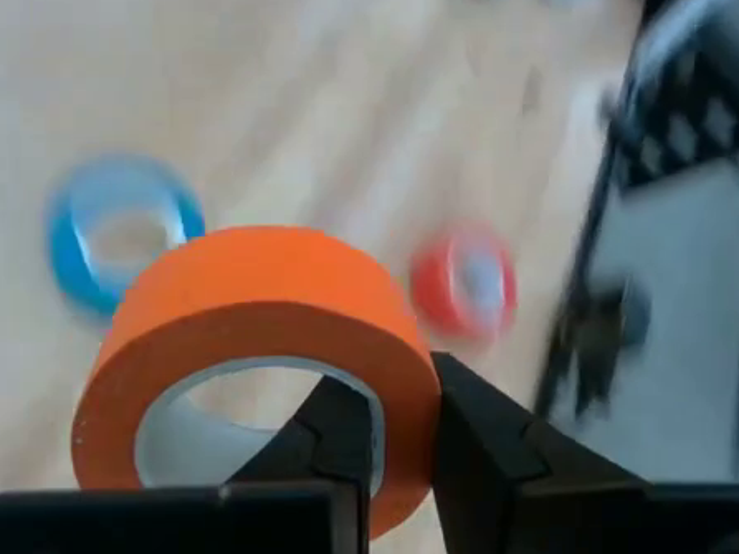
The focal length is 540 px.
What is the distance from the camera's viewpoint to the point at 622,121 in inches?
17.77

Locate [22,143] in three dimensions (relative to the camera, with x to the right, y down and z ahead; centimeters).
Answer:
(-14.5, -5.6, 21.5)

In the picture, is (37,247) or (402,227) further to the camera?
(402,227)

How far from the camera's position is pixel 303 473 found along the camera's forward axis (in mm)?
60

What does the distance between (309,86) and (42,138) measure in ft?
0.457

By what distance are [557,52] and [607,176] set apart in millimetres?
105

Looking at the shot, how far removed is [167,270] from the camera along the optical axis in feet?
0.271

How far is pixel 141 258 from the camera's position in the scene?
9.04 inches

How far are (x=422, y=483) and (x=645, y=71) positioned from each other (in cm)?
51.4

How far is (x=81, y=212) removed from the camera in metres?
0.220

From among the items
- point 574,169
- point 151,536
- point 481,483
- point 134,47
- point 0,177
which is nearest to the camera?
point 151,536

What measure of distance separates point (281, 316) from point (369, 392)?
0.069ft

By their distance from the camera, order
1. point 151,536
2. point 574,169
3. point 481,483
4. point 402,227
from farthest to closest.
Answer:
point 574,169 → point 402,227 → point 481,483 → point 151,536

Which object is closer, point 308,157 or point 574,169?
point 308,157

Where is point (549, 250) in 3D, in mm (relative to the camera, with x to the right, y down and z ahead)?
(121, -18, 369)

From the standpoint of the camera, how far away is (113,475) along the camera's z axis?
8.3 cm

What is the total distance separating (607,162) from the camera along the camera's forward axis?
428 mm

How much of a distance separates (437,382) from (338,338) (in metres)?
0.019

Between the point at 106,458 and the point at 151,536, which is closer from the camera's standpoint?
the point at 151,536

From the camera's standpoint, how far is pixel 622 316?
1.077 feet

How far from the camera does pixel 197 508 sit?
0.113 feet

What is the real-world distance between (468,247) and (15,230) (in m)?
0.228

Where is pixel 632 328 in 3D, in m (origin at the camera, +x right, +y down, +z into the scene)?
(0.158, 0.031, 0.329)
